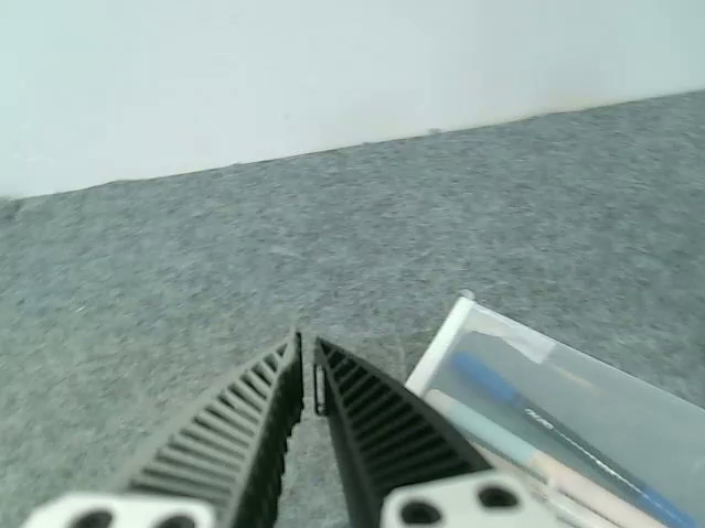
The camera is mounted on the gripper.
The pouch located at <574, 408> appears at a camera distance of 27 cm.
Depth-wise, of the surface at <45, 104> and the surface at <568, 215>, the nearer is the surface at <568, 215>.
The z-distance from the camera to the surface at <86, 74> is 39 cm.
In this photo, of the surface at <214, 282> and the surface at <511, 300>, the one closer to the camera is the surface at <511, 300>.
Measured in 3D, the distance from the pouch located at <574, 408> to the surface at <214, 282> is 26 cm.
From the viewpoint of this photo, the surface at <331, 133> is 46 cm away.
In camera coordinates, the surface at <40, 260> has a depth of 42 cm.
